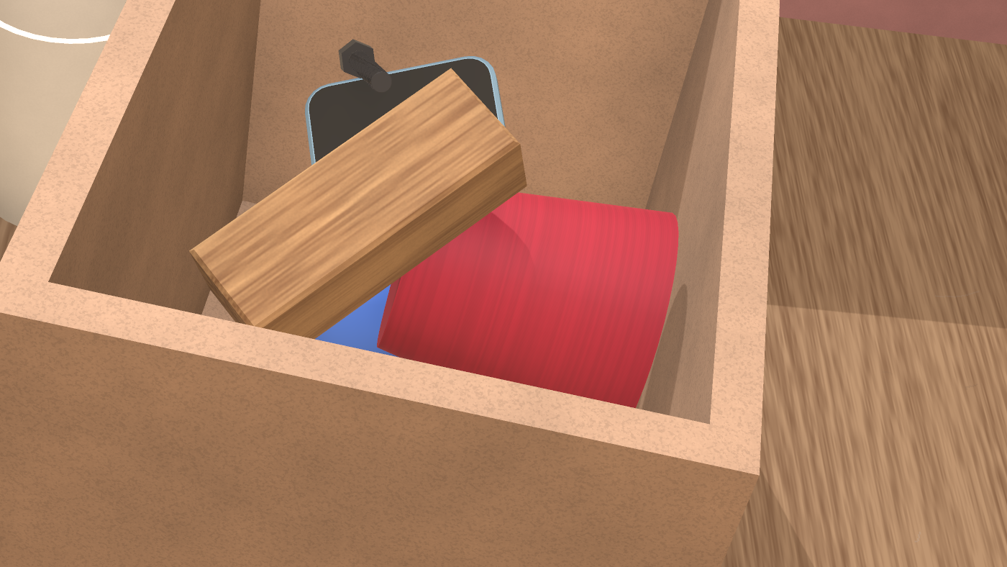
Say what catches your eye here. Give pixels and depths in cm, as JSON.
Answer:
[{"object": "cup", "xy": [543, 297], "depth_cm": 56.2}, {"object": "block", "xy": [364, 213], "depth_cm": 53.7}]

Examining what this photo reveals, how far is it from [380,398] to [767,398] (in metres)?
0.357

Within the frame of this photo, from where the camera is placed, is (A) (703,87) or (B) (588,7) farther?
(B) (588,7)

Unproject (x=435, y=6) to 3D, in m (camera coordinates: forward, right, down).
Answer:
(0.728, -0.027, -0.110)

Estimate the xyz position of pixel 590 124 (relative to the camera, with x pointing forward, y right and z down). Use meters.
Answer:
(0.759, 0.036, -0.066)

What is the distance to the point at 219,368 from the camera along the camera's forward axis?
1.513 feet

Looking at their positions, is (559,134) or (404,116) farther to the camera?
(559,134)

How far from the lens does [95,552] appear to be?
0.523 meters

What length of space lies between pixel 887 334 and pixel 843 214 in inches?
3.08

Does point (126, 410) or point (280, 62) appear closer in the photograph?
point (126, 410)

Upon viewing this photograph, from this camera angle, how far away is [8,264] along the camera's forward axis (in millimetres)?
470

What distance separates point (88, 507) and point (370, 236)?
0.362 feet

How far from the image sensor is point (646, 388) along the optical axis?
634mm

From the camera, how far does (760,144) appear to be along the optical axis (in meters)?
0.555

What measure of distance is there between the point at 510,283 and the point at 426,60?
0.682ft

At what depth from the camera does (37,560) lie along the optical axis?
0.529m

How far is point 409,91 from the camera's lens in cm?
70.4

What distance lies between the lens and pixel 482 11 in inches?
28.60
